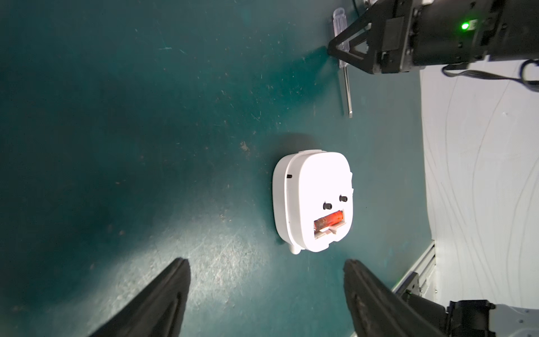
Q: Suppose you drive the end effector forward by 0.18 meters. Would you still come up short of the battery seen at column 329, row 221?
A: no
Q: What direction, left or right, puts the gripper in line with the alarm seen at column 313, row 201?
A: right
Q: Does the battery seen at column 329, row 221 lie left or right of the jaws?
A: right
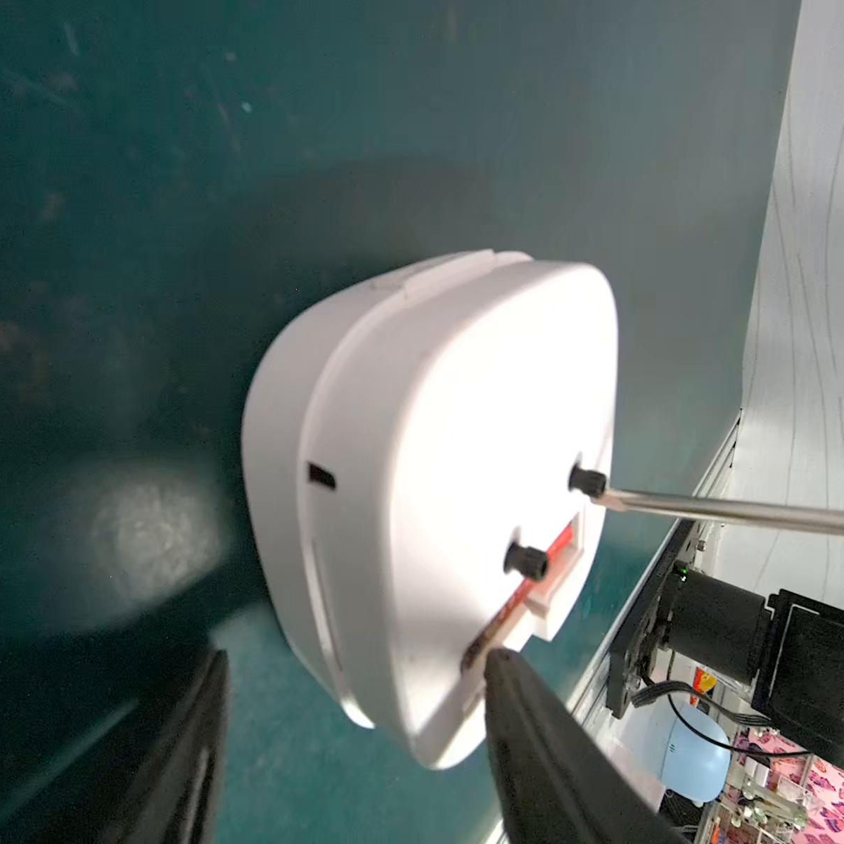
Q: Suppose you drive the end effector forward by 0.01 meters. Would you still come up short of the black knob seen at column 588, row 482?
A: yes
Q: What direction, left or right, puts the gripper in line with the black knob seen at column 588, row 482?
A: right
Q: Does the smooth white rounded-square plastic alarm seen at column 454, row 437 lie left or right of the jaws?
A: right
